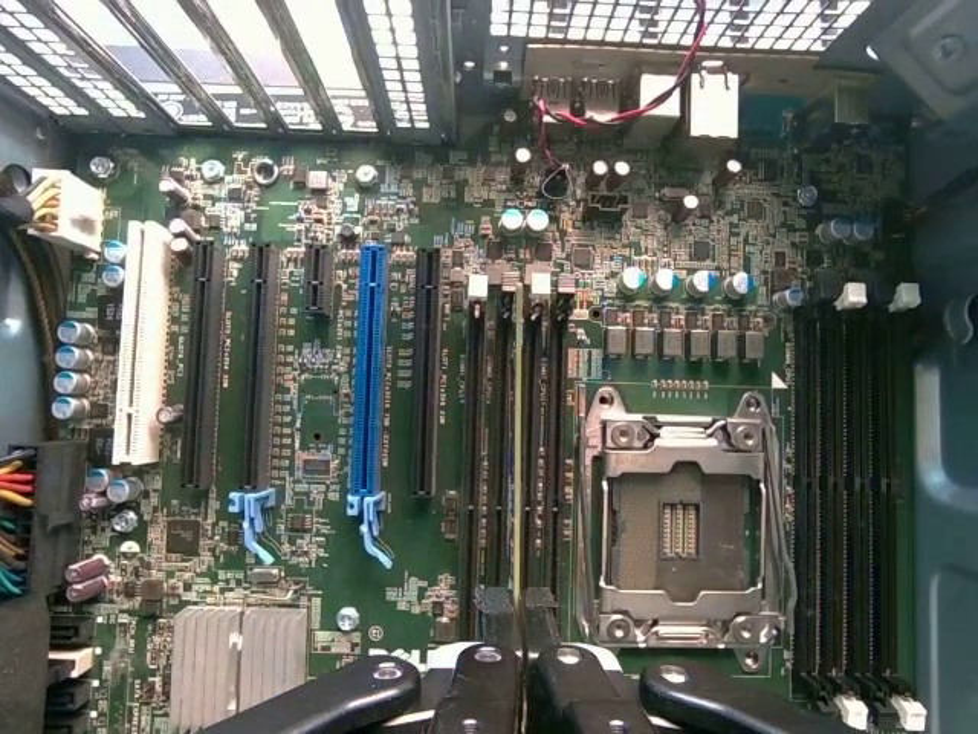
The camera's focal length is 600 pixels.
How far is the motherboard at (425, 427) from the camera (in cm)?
22.5
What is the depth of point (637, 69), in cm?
20.7
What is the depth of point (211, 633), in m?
0.208
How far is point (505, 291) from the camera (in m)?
0.210
